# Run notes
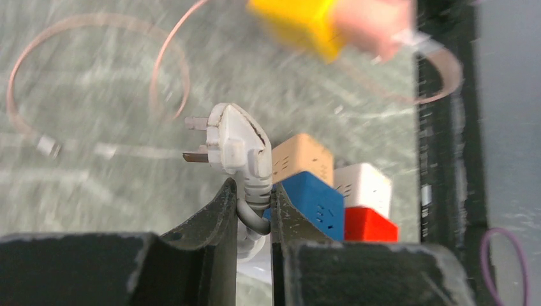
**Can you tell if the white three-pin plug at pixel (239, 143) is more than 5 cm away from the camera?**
yes

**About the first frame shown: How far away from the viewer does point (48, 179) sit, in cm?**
28.9

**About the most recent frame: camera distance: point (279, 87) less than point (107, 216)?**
no

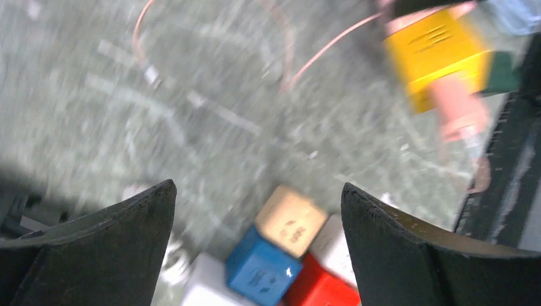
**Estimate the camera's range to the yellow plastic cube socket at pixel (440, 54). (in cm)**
22.5

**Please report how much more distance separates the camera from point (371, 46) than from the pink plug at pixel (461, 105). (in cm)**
17.8

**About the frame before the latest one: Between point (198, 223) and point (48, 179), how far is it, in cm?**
29.3

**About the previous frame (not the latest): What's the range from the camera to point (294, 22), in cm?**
19.0

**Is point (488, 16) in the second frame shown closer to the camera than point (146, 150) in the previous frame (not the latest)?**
no

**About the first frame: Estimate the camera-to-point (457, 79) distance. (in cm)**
44.8

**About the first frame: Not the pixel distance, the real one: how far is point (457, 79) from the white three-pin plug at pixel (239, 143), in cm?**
47.4

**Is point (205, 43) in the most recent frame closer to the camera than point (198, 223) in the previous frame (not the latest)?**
no

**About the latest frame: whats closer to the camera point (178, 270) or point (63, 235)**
point (63, 235)

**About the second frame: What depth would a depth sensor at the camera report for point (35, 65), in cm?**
29.5

